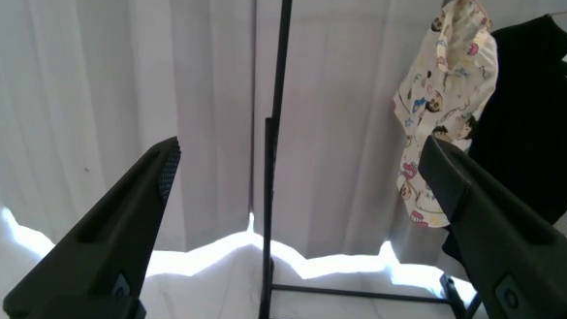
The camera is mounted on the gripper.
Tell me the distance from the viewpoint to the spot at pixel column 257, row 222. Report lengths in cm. 129.6
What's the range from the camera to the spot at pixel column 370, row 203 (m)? 1.191
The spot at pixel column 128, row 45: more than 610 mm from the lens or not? Yes
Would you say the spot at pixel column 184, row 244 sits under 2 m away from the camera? Yes
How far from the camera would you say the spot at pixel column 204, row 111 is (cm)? 104.1
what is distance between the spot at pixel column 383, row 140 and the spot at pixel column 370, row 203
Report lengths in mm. 258
